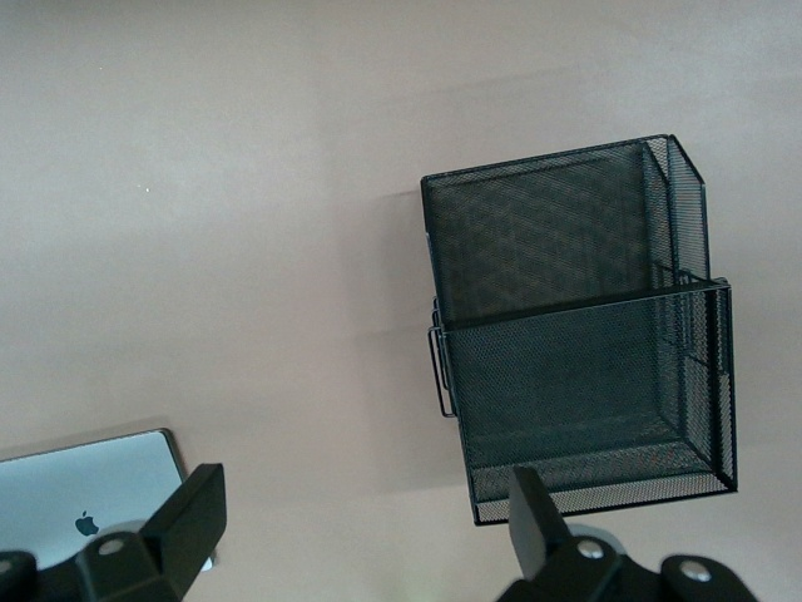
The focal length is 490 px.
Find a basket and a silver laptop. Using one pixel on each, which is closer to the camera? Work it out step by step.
Basket: pixel (580, 339), depth ≈ 57.4 cm
Silver laptop: pixel (63, 496), depth ≈ 63.9 cm
Comparison: 57.4 < 63.9
Closer: basket
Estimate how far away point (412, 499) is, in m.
0.632
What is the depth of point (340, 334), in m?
0.588
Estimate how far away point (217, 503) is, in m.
0.145
